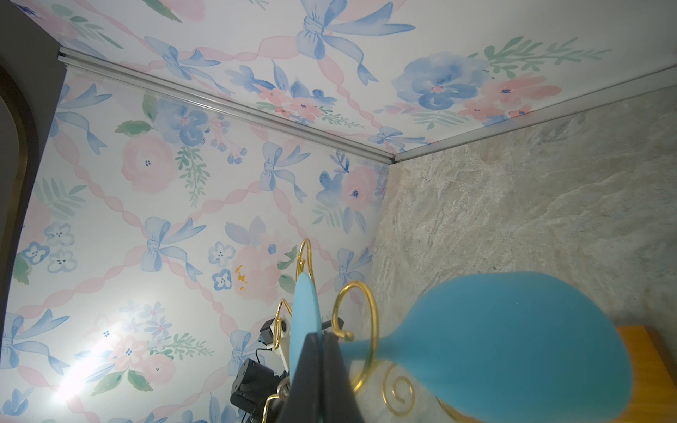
Depth estimate for the spot at pixel (528,187), please. Measure in cm.
36.9 cm.
For my depth test, please say which of the spot at pixel (354,167) and the spot at pixel (400,214) is the farther object.
The spot at pixel (354,167).
Give the depth of the spot at pixel (83,128) relative to the camera. Measure in cm.
61.9 cm.
Can you tell me whether the spot at pixel (351,387) or the spot at pixel (382,66) is closer to the camera?
The spot at pixel (351,387).
How far does the camera sit from the spot at pixel (211,34) in cm?
42.6 cm.
Measure the spot at pixel (211,34) to the spot at pixel (400,214), straight line. Measure in cm.
58.5 cm.
